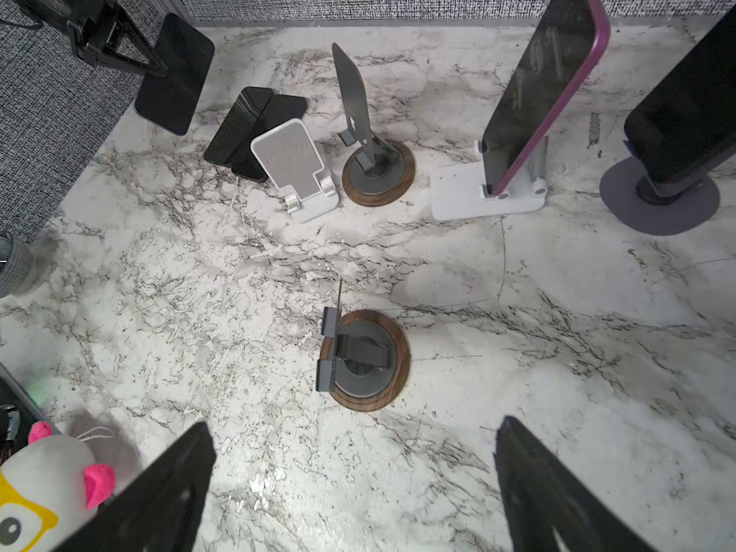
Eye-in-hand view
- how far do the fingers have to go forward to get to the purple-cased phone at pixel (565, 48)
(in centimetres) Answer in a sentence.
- Measured along the approach axis, the fingertips are short of the purple-cased phone at pixel (565, 48) by 16.7 cm.
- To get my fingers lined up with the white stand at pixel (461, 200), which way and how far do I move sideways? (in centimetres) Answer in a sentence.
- Compared with the fingertips, the white stand at pixel (461, 200) sits off to the side by 13.5 cm to the right.
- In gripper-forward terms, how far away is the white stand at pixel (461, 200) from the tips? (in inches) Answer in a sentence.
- Ignoring sideways offset, the white stand at pixel (461, 200) is ahead of the fingertips along the approach axis by 10.6 in.
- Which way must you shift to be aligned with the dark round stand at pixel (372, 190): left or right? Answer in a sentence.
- The dark round stand at pixel (372, 190) is positioned to the gripper's right.
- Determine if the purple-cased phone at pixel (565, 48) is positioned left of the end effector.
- Nope.
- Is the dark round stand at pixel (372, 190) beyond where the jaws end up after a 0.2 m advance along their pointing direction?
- Yep.
